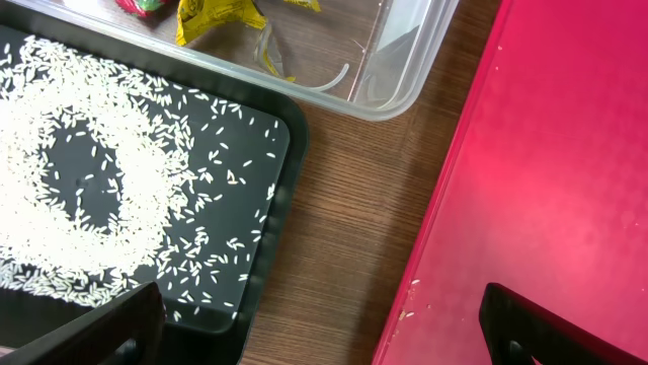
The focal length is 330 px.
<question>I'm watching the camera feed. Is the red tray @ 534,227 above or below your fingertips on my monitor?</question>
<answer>above</answer>
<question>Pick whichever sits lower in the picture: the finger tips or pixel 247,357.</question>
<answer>pixel 247,357</answer>
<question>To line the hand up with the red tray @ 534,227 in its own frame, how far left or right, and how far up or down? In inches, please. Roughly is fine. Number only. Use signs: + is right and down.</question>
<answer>+7, +3</answer>
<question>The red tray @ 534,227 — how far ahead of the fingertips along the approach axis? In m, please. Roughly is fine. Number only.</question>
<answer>0.15</answer>
